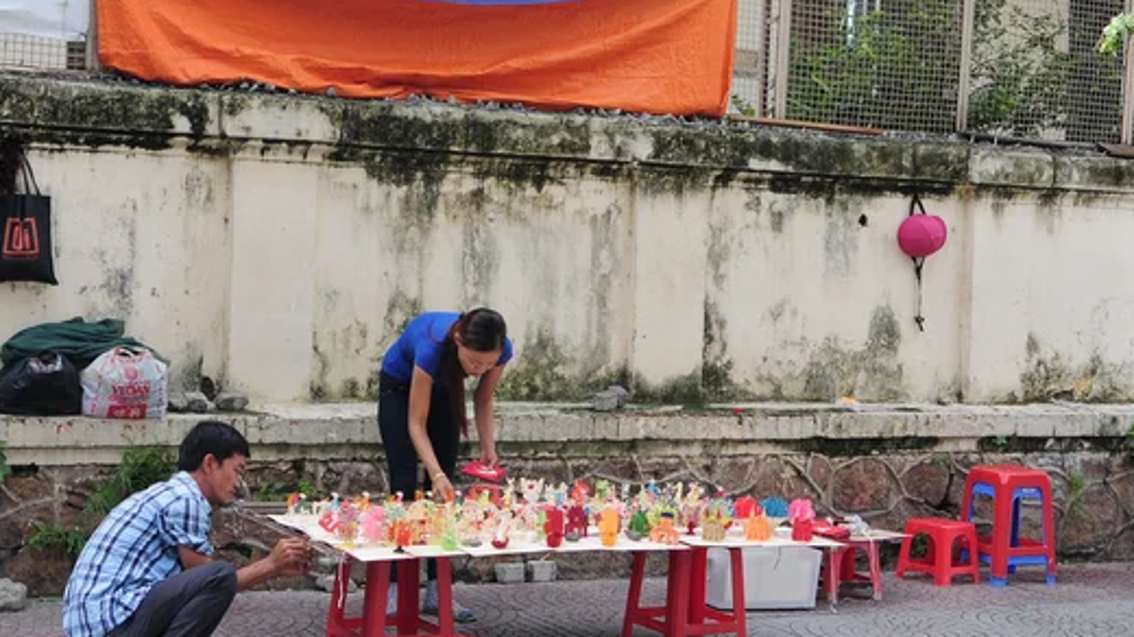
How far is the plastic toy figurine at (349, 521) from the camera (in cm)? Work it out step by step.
Edge pixels: (349, 499), (347, 544)
True span: about 19.4 cm
Apparent span = sqrt((349 - 347)^2 + (544 - 499)^2) = 45 px
Focal length: about 1790 px
Distance from the camera = focal length * true span / apparent span = 1790 * 19.4 / 45 = 771.7 cm
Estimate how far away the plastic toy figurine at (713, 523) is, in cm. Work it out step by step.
Edge pixels: (713, 501), (713, 541)
True span: about 18.4 cm
Apparent span = 541 - 501 = 40 px
Distance from the camera = focal length * true span / apparent span = 1790 * 18.4 / 40 = 823.4 cm
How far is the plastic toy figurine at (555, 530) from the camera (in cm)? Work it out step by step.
Edge pixels: (553, 505), (554, 549)
True span: about 19.0 cm
Apparent span = sqrt((554 - 553)^2 + (549 - 505)^2) = 44 px
Distance from the camera = focal length * true span / apparent span = 1790 * 19.0 / 44 = 773.0 cm
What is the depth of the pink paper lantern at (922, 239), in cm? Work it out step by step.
Edge pixels: (896, 236), (947, 236)
True span: about 33.2 cm
Apparent span = 947 - 896 = 51 px
Distance from the camera = focal length * true span / apparent span = 1790 * 33.2 / 51 = 1165.3 cm
